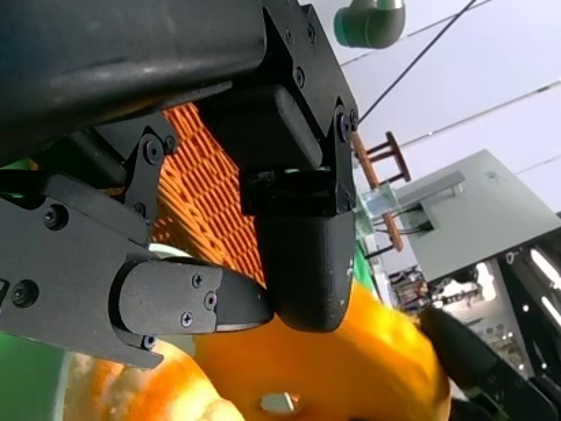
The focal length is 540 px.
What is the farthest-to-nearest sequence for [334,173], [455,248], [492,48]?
[492,48] → [455,248] → [334,173]

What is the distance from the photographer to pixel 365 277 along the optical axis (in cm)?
102.8

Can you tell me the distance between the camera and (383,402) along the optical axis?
0.23 m

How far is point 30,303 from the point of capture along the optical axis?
0.334 feet

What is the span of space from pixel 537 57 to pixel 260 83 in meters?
1.95

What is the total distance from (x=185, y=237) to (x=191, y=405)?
0.14 metres

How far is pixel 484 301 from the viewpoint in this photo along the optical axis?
4764mm

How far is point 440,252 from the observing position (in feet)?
4.37

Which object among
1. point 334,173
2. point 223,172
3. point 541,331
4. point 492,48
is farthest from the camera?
point 541,331

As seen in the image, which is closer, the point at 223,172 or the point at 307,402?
the point at 307,402

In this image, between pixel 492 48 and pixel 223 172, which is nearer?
pixel 223 172

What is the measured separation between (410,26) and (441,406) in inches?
68.89

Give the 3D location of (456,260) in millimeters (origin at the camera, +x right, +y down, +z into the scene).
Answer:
(422, 121, 1284)

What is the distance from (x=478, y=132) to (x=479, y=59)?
0.851ft

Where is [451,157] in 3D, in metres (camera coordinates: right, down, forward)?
(0.623, -0.194, 1.960)

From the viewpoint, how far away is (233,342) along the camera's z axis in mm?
235

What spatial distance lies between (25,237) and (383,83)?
6.084 ft

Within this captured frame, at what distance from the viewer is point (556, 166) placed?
2.01 m

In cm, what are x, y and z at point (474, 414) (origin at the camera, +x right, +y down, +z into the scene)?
(8.4, 8.8, 23.0)

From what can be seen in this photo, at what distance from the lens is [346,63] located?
5.944ft

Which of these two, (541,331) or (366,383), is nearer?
(366,383)

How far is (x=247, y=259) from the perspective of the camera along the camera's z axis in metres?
0.49

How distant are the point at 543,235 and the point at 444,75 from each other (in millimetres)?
794
